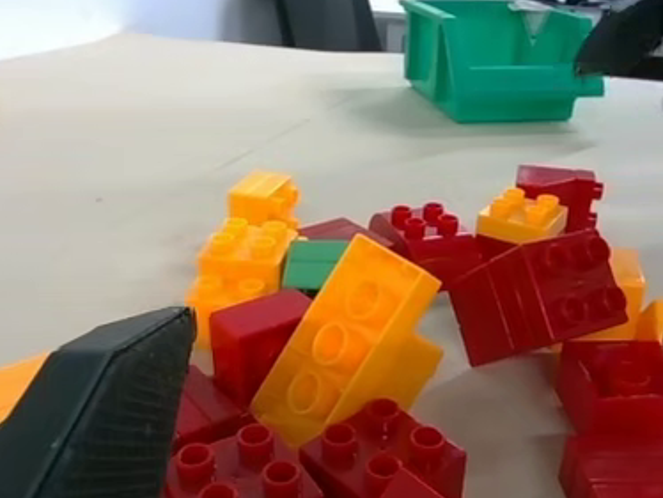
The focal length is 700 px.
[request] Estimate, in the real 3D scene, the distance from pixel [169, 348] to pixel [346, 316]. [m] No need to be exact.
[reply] 0.12 meters.
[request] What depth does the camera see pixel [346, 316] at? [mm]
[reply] 209 millimeters.
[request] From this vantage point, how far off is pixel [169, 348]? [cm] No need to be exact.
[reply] 9 centimeters.
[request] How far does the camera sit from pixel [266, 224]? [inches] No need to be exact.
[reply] 12 inches.
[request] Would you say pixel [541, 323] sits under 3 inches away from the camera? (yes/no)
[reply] No.
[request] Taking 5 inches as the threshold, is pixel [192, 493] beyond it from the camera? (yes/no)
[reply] Yes.
